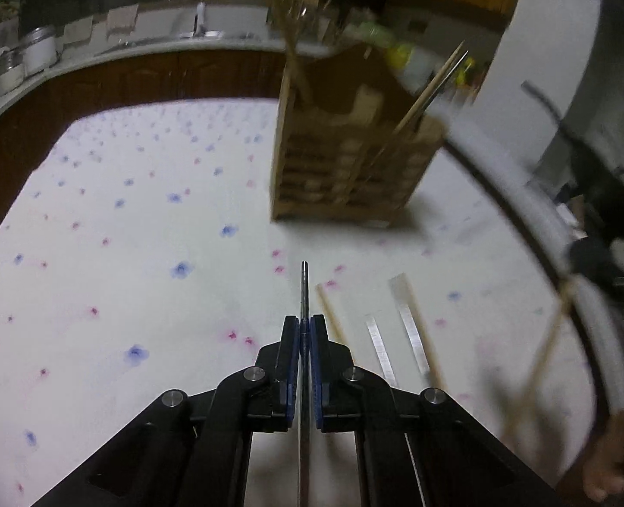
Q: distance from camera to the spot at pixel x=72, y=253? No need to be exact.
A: ~18 centimeters
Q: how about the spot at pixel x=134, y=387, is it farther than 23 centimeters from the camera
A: nope
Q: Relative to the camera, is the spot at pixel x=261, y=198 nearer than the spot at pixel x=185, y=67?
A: yep
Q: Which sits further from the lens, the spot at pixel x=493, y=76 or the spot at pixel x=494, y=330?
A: the spot at pixel x=493, y=76
